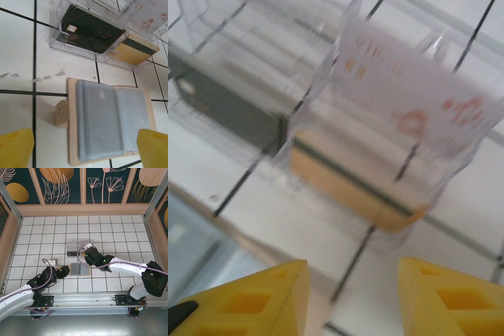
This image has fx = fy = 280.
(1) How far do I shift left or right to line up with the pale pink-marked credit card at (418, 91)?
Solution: right 3.4 cm
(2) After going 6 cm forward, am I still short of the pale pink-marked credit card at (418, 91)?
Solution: yep
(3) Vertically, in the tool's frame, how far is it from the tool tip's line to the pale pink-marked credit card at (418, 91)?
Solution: up 4.5 cm
